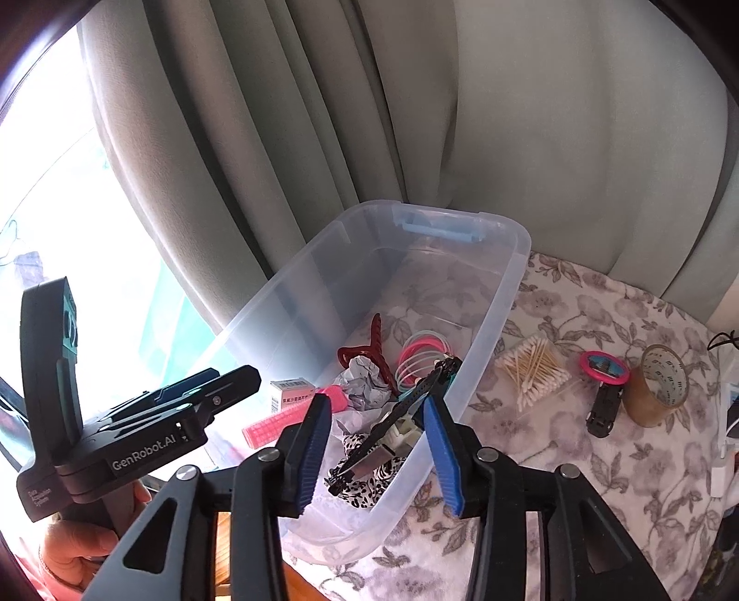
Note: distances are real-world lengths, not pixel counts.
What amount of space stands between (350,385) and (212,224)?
200 mm

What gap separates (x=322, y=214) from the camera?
35.0 cm

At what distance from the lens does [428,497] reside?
24.1 cm

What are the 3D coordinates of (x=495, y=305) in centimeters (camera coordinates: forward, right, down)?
(17.3, 7.9, -1.3)

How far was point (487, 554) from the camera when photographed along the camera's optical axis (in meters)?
0.042

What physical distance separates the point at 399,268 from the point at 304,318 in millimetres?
137

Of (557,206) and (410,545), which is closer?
(410,545)

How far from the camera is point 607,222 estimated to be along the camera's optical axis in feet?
0.898

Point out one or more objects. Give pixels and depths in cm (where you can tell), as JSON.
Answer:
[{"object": "table", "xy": [601, 467]}, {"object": "floral desk", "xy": [578, 463]}, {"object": "container", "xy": [501, 296], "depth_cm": 17.7}]

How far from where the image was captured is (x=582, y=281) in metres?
0.346

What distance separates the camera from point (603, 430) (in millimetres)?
207

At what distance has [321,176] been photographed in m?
0.321

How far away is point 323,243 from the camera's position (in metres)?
0.286

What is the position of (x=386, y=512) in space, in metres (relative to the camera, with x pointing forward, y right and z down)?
(0.115, 0.006, 0.090)

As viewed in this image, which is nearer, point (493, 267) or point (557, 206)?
point (493, 267)

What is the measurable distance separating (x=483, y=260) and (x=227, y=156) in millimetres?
265

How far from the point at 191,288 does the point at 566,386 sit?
16.56 inches
